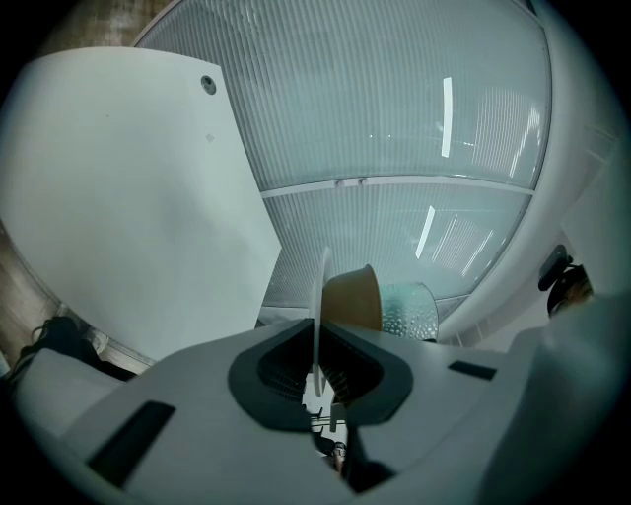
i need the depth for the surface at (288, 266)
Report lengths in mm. Around 989 millimeters.
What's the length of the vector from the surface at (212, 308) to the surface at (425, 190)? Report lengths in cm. Around 89.5 centimeters.
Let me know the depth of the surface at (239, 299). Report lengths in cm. Around 41.6 centimeters.
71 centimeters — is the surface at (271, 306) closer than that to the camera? No.
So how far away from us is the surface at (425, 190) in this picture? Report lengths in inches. Around 22.1 inches.
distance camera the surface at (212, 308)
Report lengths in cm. Around 31.3 centimeters.
